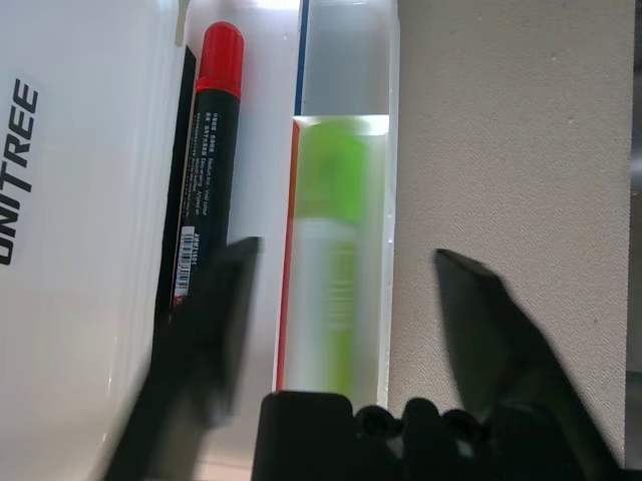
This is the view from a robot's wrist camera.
Guess how far the point at 315,91 is from the lens. (in cm) ~16.3 centimetres
I need to know: is the point at 28,250 nearer the camera than the highlighter at 330,261 is? yep
What's the depth to the point at 382,360, in cm? ~14.5 centimetres
Camera distance of the point at 639,270, in cm? ~13.8 centimetres
8.6 centimetres: is the point at 478,33 farther than that from the camera? yep
Give me the depth of the point at 165,76. (in cm) ~15.9 centimetres
